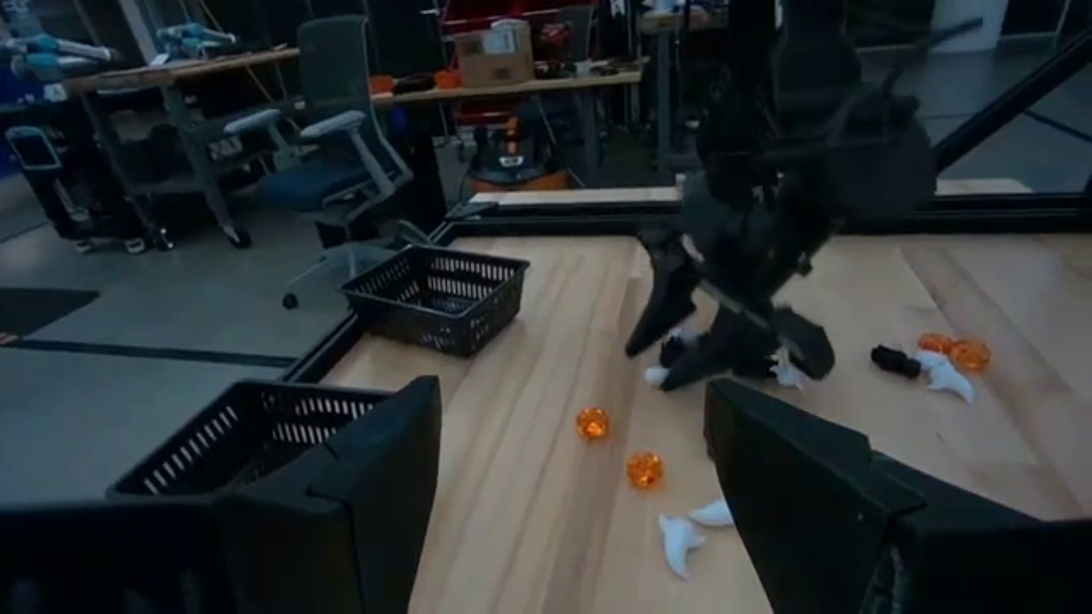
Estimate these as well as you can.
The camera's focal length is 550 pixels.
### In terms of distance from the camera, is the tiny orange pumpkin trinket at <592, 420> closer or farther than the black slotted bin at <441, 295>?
closer

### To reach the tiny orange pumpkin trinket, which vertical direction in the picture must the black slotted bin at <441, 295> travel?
down

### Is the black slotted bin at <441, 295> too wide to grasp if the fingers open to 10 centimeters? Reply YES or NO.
YES

